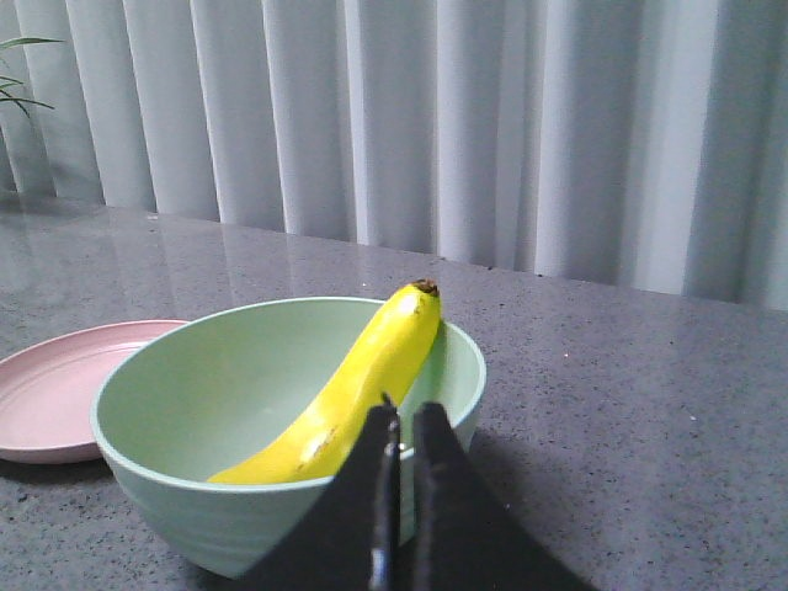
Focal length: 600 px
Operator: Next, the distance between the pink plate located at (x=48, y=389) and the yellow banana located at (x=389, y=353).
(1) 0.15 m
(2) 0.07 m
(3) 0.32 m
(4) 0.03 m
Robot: (3) 0.32 m
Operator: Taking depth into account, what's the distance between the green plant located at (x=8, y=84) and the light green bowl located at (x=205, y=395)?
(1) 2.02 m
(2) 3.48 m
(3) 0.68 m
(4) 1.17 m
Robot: (4) 1.17 m
